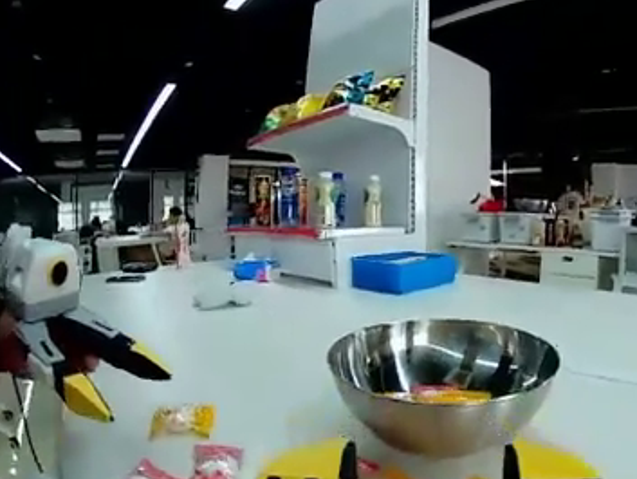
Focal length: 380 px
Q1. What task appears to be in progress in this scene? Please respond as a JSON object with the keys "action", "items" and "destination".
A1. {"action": "collecting", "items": "small wrapped packets", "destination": "metal bowl"}

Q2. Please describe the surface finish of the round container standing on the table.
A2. It has a smooth, shiny finish that reflects its surroundings.

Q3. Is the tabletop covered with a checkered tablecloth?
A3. No, it is not.

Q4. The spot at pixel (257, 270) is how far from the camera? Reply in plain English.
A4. Measured from the camera, the spot at pixel (257, 270) is 1.25 meters away.

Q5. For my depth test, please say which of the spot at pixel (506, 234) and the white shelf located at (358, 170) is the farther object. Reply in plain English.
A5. Comparing the spot at pixel (506, 234) with the white shelf located at (358, 170), the object at greater depth is the spot at pixel (506, 234).

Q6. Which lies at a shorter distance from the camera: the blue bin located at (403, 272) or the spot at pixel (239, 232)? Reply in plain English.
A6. Between the blue bin located at (403, 272) and the spot at pixel (239, 232), the one more in the foreground is the blue bin located at (403, 272).

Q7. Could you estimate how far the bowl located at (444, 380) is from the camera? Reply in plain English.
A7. The range from the camera to the bowl located at (444, 380) is 0.35 meters.

